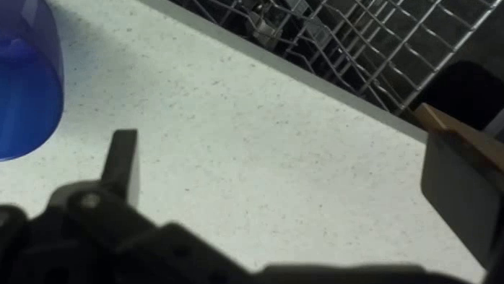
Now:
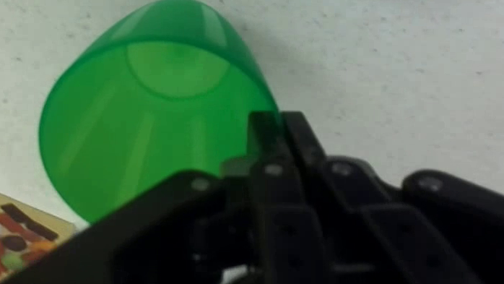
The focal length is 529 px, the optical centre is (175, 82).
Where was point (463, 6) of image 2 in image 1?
[152, 144]
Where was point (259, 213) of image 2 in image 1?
on the gripper
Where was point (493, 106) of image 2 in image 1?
[209, 212]
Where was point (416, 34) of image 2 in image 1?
hidden
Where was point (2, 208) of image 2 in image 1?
out of view
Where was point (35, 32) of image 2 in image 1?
out of view
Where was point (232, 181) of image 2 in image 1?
on the gripper
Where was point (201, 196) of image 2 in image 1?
on the gripper
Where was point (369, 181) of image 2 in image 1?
on the gripper
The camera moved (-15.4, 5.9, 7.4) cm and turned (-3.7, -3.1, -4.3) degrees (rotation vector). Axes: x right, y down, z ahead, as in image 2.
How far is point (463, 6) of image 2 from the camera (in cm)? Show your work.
Match in image 1: (152, 144)
Lens distortion: small
With the camera's turn undone = (152, 144) rotated by (3.7, 3.1, 4.3) degrees = (177, 109)
Parallax in x = 177 - 463 = -286 px
Pixels from centre = 177 - 175 = 2 px
Depth = (focal length * move right - pixels from centre * move ahead) / parallax = (529 * (-15.4) - 2 * 7.4) / (-286) = (-8146.6 - 14.8) / (-286) = -8161.4 / (-286) = 28.5 cm
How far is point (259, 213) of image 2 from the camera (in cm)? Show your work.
Match in image 1: it moves with the camera, so can't triangulate
Depth by eye: about 10.3 cm
